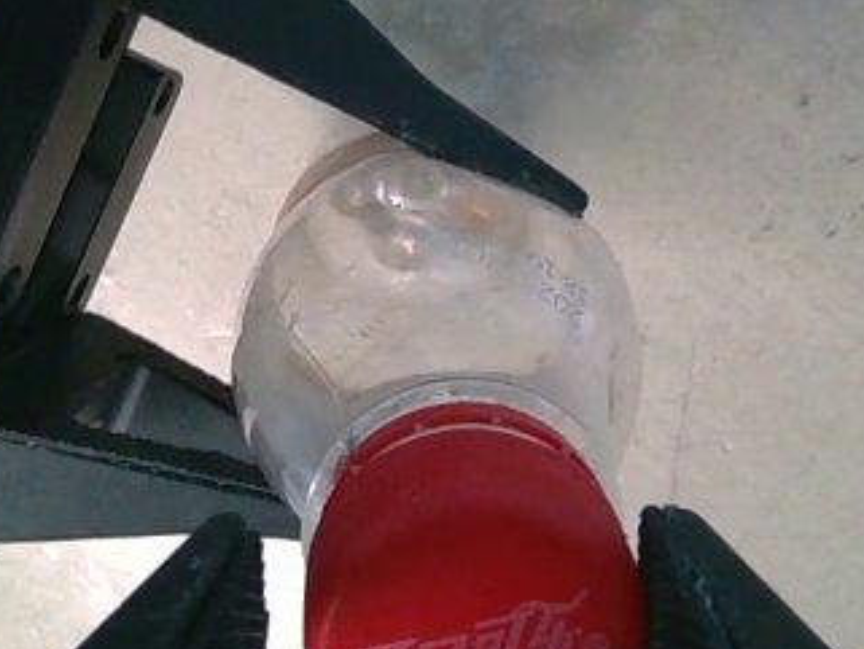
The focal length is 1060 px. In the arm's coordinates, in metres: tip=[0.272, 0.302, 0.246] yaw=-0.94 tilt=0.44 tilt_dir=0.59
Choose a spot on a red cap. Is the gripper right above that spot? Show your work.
Red cap: pixel (469, 631)
Spot straight below the gripper: (450, 566)
Offset right in the picture ~ 0.002 m
Offset up in the picture ~ -0.005 m
Picture right, in the arm's axes = (cos(yaw), sin(yaw)) = (cos(-0.94), sin(-0.94)) = (0.590, -0.808)
Picture up, in the arm's axes = (-sin(yaw), cos(yaw)) = (0.808, 0.590)
Move = offset right * picture right + offset up * picture up = 0.002 * (0.590, -0.808) + (-0.005) * (0.808, 0.590) = (-0.003, -0.005) m
Goal = tip + move = (0.272, 0.302) + (-0.003, -0.005) = (0.269, 0.297) m
Length of the move = sqrt((-0.003)**2 + (-0.005)**2) = 0.006 m
Lined up (within 0.02 m)? 0.006 < 0.02, so yes
